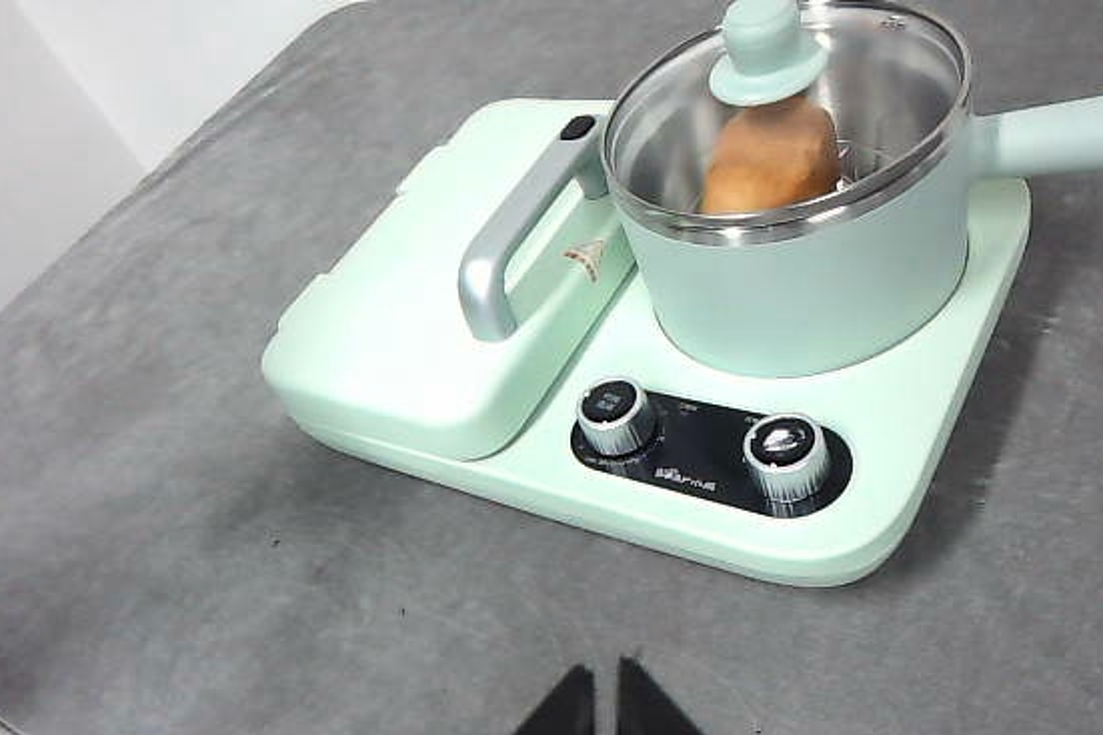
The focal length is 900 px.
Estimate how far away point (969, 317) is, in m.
0.404
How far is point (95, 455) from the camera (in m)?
0.645
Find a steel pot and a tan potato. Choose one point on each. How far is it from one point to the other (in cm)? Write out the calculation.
Steel pot: at (805, 289), depth ~ 37.3 cm
Tan potato: at (777, 149), depth ~ 38.5 cm
Difference in the image plane ~ 6.3 cm
Depth difference = 38.5 - 37.3 = 1.2 cm
Total distance = sqrt(difference in the image plane**2 + depth difference**2) = sqrt(6.3**2 + 1.2**2) = 6.4 cm
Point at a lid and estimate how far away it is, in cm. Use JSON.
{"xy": [893, 85], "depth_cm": 39.7}
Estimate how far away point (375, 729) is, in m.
0.433
